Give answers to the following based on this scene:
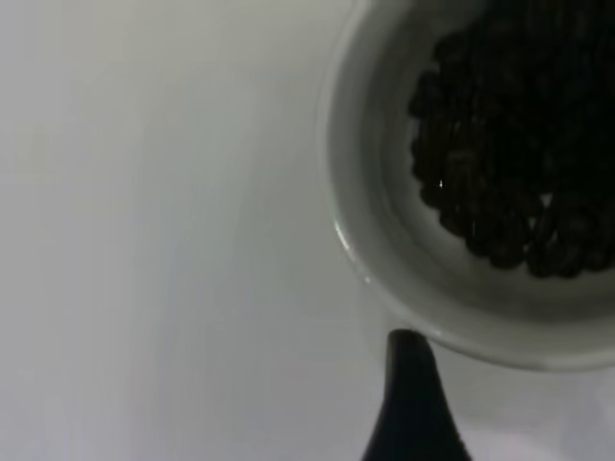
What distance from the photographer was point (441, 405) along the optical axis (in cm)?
9.5

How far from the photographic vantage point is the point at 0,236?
292 millimetres

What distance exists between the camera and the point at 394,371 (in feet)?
0.352

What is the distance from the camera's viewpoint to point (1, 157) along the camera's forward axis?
0.942ft

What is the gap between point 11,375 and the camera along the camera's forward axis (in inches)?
11.75

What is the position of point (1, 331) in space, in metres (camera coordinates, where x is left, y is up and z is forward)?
(0.156, -0.047, 0.298)

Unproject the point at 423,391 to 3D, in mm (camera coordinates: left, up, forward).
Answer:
(-18, -26, 100)

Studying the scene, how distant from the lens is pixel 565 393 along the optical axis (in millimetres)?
201

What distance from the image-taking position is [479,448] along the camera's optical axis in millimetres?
214

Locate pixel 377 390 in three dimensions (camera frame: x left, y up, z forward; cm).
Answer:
(-2.4, -5.7, 22.1)

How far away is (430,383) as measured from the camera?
0.103 meters

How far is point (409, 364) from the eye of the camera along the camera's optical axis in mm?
108
